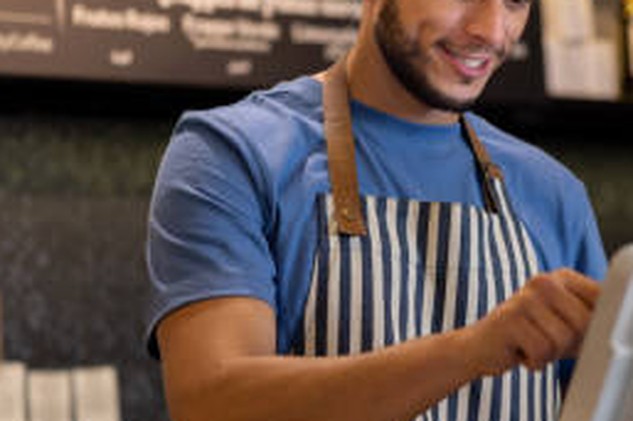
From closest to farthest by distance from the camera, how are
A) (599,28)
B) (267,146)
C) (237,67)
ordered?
(267,146) < (237,67) < (599,28)

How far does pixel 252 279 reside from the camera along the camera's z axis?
1711 millimetres

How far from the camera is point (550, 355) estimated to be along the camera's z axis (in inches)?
53.7

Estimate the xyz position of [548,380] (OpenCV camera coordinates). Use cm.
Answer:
(28, 21, 194)

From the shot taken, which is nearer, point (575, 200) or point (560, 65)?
point (575, 200)

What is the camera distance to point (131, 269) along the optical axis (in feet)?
10.7

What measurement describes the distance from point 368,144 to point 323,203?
12cm

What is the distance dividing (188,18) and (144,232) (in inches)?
20.0

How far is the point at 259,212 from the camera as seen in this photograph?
1804 mm

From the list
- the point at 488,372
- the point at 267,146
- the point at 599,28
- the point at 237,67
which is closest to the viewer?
the point at 488,372

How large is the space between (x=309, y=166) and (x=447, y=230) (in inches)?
7.2

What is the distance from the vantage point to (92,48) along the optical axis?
285 cm

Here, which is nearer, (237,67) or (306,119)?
(306,119)

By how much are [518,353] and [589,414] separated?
5.1 inches

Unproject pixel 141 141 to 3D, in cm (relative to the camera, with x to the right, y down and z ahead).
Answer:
(-35, -14, 326)

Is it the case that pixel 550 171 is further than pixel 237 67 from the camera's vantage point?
No

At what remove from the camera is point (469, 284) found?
1899mm

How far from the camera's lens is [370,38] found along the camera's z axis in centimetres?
194

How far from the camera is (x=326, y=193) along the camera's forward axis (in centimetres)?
187

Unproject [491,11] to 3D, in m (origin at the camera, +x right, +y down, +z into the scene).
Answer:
(0.20, -0.23, 1.82)

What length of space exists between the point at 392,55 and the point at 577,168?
1.85 m

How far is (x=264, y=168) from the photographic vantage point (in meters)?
1.82

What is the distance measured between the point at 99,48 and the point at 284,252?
114 cm
